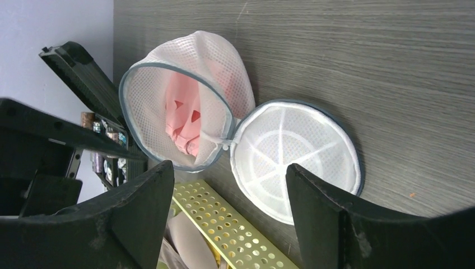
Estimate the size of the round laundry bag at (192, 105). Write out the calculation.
Physical size ≈ 14.9 cm
Endpoints: (152, 51), (224, 147)
Size in the image = √((224 - 152)² + (147 - 51)²) = 120 px
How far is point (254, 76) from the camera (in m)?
0.34
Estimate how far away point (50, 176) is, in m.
0.23
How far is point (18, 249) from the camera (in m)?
0.05
